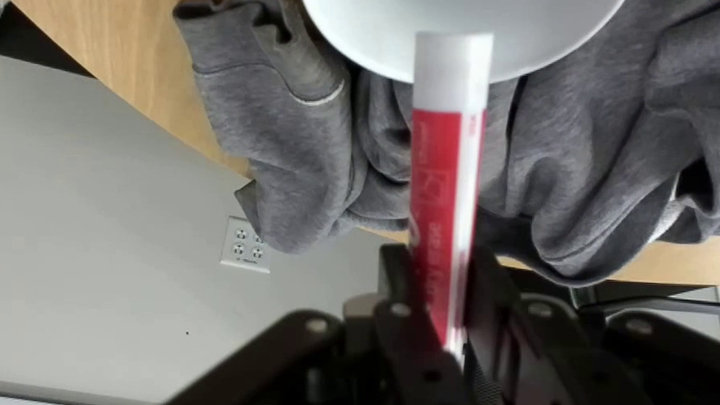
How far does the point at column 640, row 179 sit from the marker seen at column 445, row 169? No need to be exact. From the marker seen at column 445, row 169 to the point at column 640, row 179 it is 16 centimeters.
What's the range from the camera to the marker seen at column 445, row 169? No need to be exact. Relative to the camera, the marker seen at column 445, row 169 sits at a depth of 14 centimeters.
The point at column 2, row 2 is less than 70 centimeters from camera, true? No.
